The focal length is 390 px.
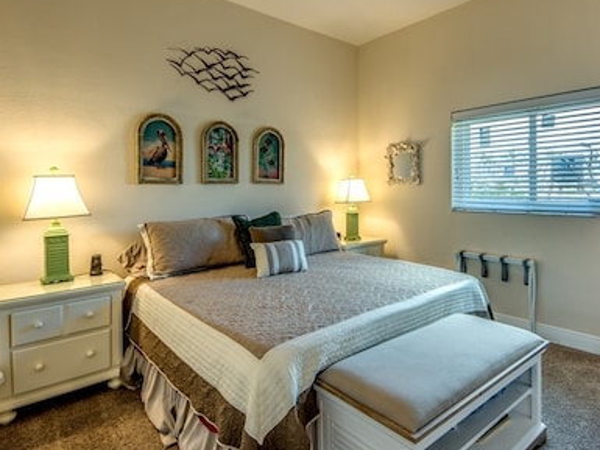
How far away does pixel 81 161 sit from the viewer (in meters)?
2.73

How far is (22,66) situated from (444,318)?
2.94 metres

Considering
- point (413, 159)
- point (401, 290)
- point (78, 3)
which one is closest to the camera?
point (401, 290)

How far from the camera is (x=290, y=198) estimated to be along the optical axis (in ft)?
12.6

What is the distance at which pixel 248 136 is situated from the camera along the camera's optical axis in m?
3.50

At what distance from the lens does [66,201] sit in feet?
7.84

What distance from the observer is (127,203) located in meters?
2.93

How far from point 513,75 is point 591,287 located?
1705 mm

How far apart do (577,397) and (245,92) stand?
3239 mm

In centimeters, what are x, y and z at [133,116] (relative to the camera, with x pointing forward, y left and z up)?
(290, 122, 83)

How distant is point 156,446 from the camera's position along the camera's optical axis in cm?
201

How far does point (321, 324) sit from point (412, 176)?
2441 millimetres

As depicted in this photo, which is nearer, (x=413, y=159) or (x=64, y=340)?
(x=64, y=340)

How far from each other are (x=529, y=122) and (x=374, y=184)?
5.48 ft

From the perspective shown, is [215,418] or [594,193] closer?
[215,418]

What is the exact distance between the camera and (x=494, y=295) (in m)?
3.27

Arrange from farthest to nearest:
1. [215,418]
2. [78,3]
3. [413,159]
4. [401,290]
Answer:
[413,159] > [78,3] > [401,290] > [215,418]

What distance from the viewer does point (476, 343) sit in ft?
5.59

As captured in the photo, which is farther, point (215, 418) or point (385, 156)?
point (385, 156)

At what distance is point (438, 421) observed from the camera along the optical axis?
1.32 metres

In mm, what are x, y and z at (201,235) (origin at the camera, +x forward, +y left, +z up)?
(2835, 684, -59)

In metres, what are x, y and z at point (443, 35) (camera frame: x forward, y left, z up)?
(3.35, -1.34, 1.77)

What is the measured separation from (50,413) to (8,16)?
2.35m
